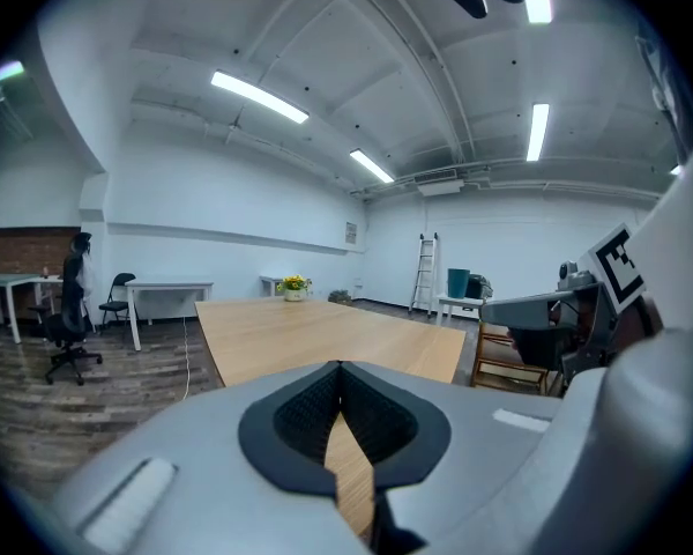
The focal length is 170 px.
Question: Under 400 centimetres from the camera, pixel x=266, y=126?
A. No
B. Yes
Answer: B

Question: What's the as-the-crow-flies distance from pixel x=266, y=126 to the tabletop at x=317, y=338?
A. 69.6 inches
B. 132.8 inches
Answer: B

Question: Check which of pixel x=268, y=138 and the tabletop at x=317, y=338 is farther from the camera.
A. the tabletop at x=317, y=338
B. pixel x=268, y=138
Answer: B

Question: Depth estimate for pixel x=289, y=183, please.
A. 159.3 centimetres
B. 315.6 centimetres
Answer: B

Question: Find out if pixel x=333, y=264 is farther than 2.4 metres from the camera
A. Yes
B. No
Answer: A

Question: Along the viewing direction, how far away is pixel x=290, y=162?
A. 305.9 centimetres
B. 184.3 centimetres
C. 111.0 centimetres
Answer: A

